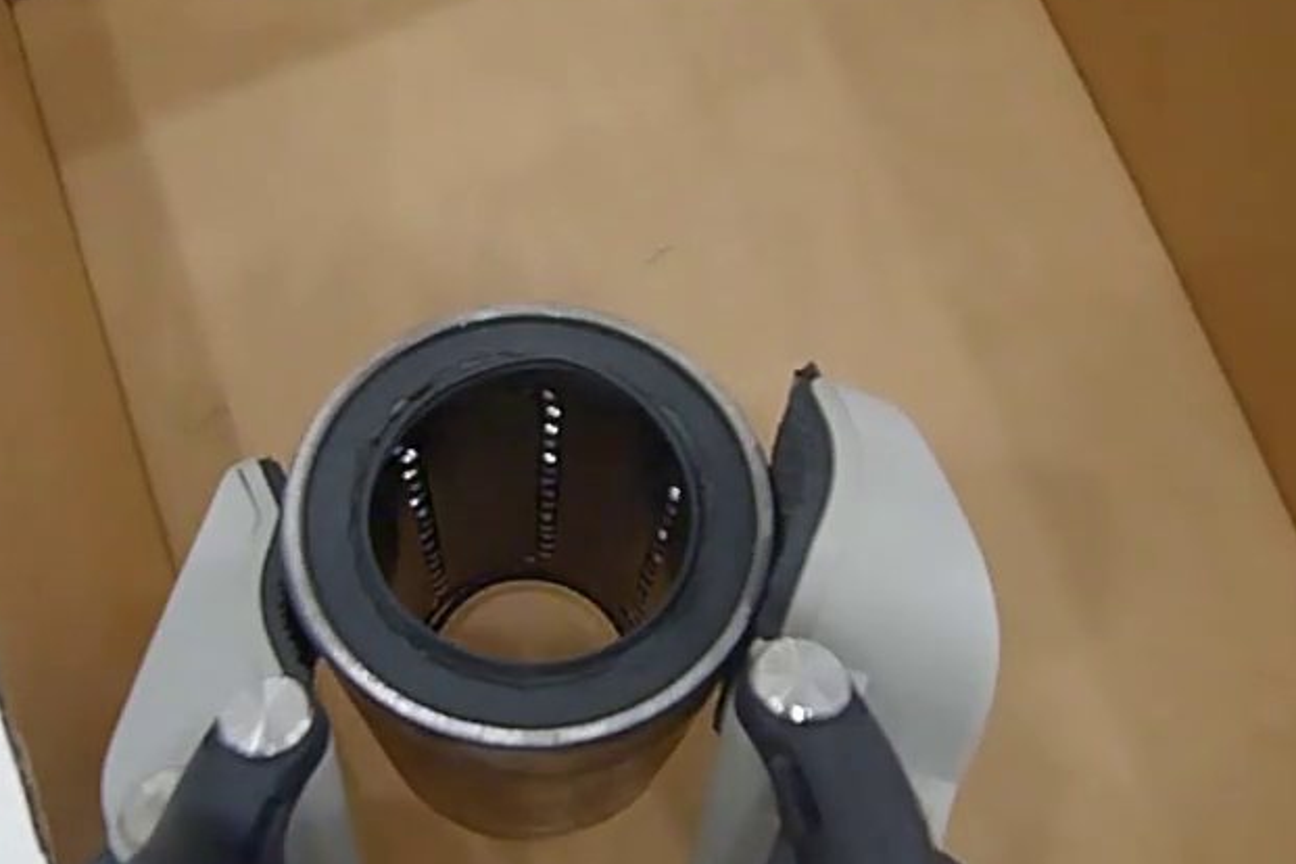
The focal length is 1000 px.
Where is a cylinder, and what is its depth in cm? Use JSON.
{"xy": [541, 620], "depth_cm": 17.3}
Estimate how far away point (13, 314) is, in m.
0.162
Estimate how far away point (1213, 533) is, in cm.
18.0
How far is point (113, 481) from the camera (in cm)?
17.6
